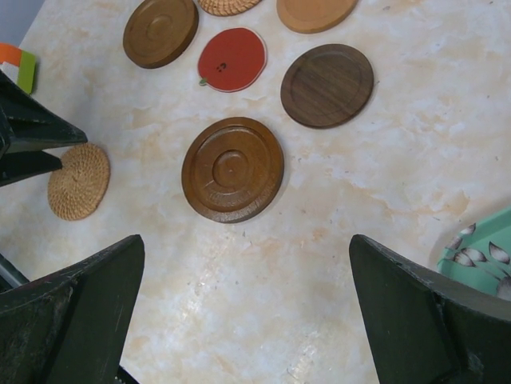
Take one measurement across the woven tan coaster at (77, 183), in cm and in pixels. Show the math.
Physical size ~ 9.9 cm
Opposite edges: (60, 218), (96, 146)
Size in pixels = sqrt((96 - 60)**2 + (218 - 146)**2) = 80 px
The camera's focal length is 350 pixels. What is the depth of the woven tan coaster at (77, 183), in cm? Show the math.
Distance = focal length * physical size / size in pixels = 350 * 9.9 / 80 = 43.3 cm
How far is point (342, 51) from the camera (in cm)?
33.7
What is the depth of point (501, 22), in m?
0.29
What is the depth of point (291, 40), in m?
0.37
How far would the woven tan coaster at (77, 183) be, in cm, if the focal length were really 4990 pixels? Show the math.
Distance = focal length * physical size / size in pixels = 4990 * 9.9 / 80 = 617.5 cm
